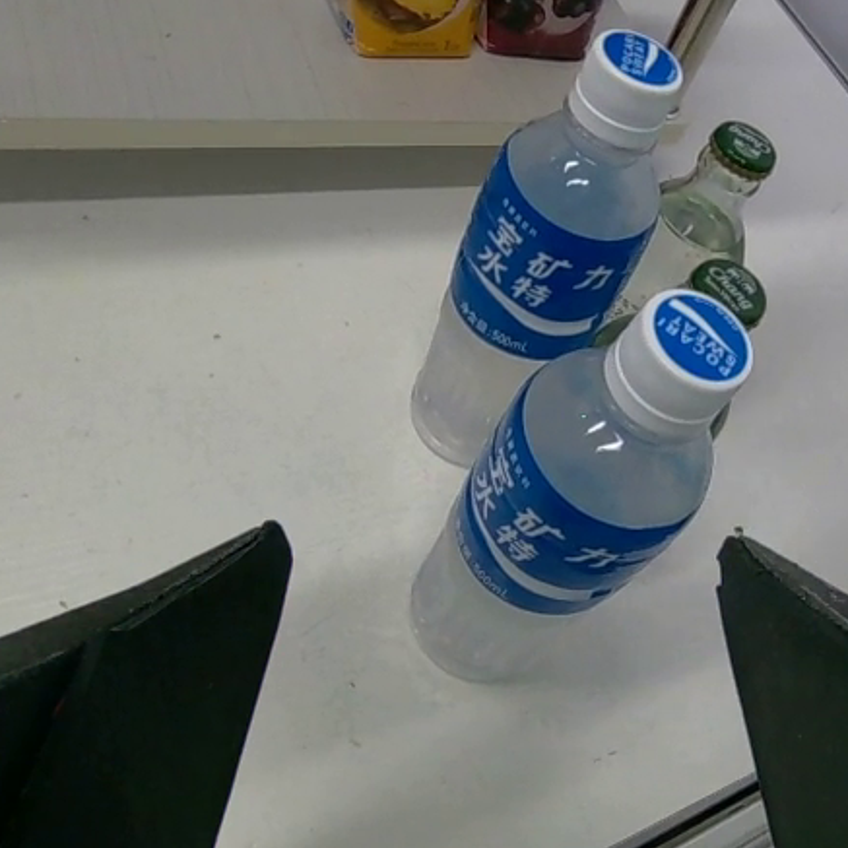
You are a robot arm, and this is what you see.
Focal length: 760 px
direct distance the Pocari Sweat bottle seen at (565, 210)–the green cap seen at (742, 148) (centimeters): 9
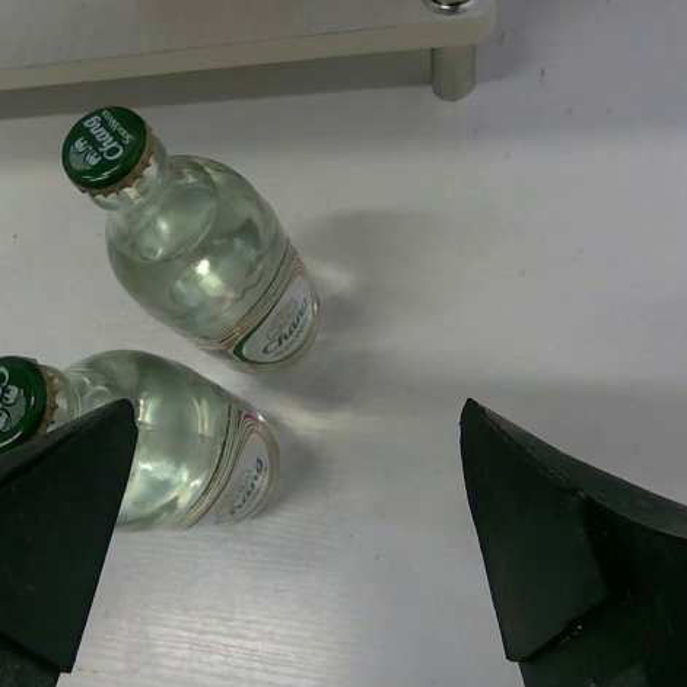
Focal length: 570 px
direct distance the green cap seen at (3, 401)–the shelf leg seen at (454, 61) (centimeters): 28
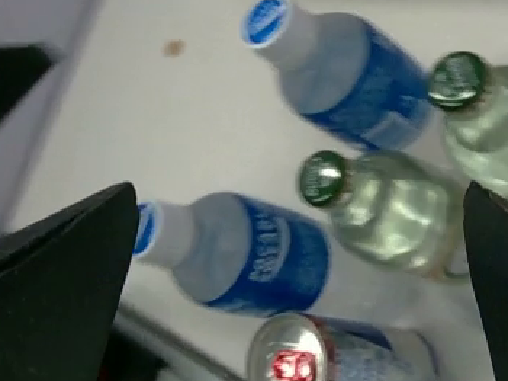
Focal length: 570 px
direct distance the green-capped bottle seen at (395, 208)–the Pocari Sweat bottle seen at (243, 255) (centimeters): 8
